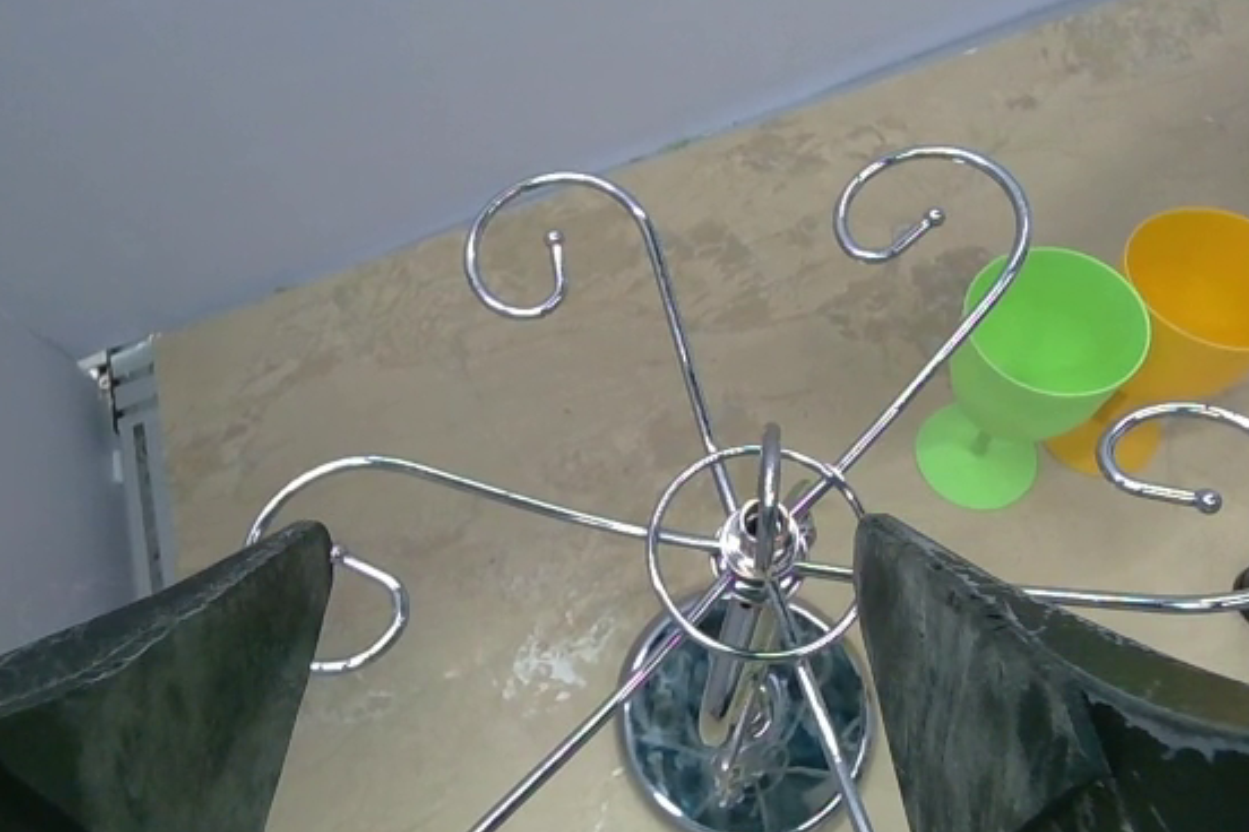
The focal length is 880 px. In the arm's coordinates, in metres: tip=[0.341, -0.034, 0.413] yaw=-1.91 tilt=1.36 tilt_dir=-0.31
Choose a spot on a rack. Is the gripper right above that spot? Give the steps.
Rack: at (741, 686)
Spot straight below the gripper: (699, 789)
Error right in the image ≈ 0.024 m
Error up in the image ≈ 0.000 m
Image right, in the arm's axes = (cos(yaw), sin(yaw)) = (cos(-1.91), sin(-1.91)) = (-0.333, -0.943)
Image up, in the arm's axes = (-sin(yaw), cos(yaw)) = (0.943, -0.333)
Move = error right × image right + error up × image up = 0.024 × (-0.333, -0.943) + 0.000 × (0.943, -0.333) = (-0.008, -0.023) m
New position = tip + move = (0.341, -0.034) + (-0.008, -0.023) = (0.333, -0.057) m
Distance to move = √((-0.008)² + (-0.023)²) = 0.024 m
Lined up (within 0.02 m)? 0.024 ≥ 0.02, so no
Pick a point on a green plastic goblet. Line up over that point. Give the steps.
Green plastic goblet: at (1062, 342)
Spot straight below the gripper: (699, 789)
Error right in the image ≈ 0.205 m
Error up in the image ≈ 0.205 m
Image right, in the arm's axes = (cos(yaw), sin(yaw)) = (cos(-1.91), sin(-1.91)) = (-0.333, -0.943)
Image up, in the arm's axes = (-sin(yaw), cos(yaw)) = (0.943, -0.333)
Move = error right × image right + error up × image up = 0.205 × (-0.333, -0.943) + 0.205 × (0.943, -0.333) = (0.125, -0.262) m
New position = tip + move = (0.341, -0.034) + (0.125, -0.262) = (0.466, -0.296) m
Distance to move = √(0.125² + (-0.262)²) = 0.290 m
Lined up before the move (within 0.02 m)? 0.290 ≥ 0.02, so no
